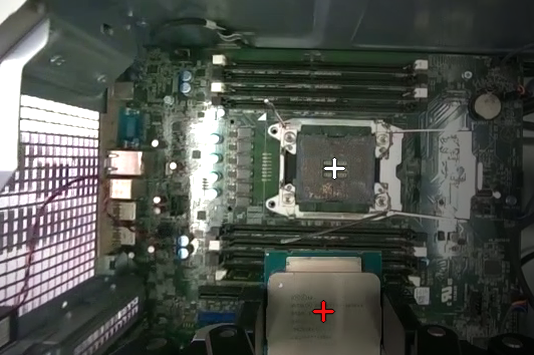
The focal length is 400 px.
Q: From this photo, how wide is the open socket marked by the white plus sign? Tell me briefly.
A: Around 8.7 centimeters across.
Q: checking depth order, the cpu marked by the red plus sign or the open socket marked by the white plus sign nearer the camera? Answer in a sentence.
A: It's the cpu.
